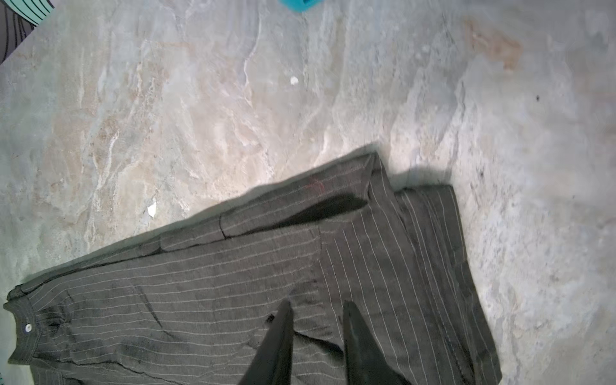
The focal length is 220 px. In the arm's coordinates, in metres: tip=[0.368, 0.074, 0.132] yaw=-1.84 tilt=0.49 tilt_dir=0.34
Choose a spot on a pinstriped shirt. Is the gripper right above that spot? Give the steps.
Pinstriped shirt: at (161, 312)
Where the gripper would land: (348, 235)
Error right in the picture ~ -0.243 m
Error up in the picture ~ -0.112 m
Picture right, in the arm's axes = (cos(yaw), sin(yaw)) = (cos(-1.84), sin(-1.84)) = (-0.266, -0.964)
Picture up, in the arm's axes = (-sin(yaw), cos(yaw)) = (0.964, -0.266)
Move = error right * picture right + error up * picture up = -0.243 * (-0.266, -0.964) + (-0.112) * (0.964, -0.266) = (-0.043, 0.264) m
New position = tip + move = (0.368, 0.074) + (-0.043, 0.264) = (0.325, 0.338) m
Length of the move = sqrt((-0.043)**2 + 0.264**2) = 0.267 m
Lined up (within 0.02 m)? 0.267 >= 0.02, so no
